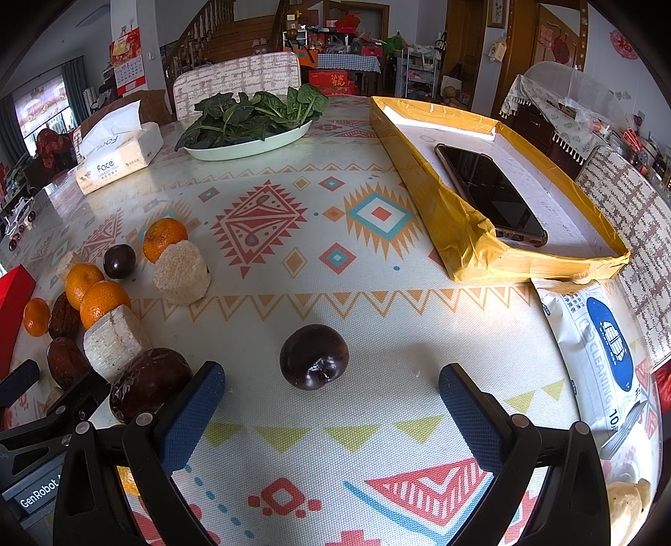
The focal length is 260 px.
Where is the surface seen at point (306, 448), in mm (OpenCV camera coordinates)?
(-11, 67, 94)

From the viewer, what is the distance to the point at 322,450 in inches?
3.69

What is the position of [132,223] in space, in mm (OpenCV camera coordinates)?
(-194, -64, 189)

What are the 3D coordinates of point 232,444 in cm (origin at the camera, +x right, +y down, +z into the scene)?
(-4.4, 6.8, 9.3)

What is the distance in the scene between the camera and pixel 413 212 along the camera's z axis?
18.6 centimetres

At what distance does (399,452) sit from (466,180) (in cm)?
22.1

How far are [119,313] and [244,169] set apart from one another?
0.628ft

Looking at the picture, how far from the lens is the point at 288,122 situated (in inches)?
8.91

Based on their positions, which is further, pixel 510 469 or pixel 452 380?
pixel 452 380

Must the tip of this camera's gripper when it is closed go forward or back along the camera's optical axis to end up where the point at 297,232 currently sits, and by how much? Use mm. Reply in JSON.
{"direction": "forward", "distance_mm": 42}

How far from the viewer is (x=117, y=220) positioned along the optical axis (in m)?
0.195

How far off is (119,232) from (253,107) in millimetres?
186

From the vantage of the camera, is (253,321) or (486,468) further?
(253,321)

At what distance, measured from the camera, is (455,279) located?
0.142 m

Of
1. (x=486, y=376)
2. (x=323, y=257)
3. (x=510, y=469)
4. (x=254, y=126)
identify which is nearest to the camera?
(x=510, y=469)

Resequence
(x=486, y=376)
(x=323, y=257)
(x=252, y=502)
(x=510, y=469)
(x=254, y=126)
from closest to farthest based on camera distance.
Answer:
(x=510, y=469)
(x=252, y=502)
(x=486, y=376)
(x=323, y=257)
(x=254, y=126)

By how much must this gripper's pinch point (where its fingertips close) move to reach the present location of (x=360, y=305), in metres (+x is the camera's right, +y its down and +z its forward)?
(0.014, -0.028, 0.007)

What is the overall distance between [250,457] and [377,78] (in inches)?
142.95

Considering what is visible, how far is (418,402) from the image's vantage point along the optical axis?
0.105 meters

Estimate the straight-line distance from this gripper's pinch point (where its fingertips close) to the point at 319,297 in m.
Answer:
0.035

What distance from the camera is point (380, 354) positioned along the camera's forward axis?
0.394 ft

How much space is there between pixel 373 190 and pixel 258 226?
99 mm

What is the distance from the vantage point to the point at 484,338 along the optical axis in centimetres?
12.3

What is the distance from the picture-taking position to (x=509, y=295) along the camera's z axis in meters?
0.140

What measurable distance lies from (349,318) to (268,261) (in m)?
0.063

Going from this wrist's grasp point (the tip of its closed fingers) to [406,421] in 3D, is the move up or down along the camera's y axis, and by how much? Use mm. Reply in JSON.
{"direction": "down", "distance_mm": 22}

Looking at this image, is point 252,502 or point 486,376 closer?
point 252,502
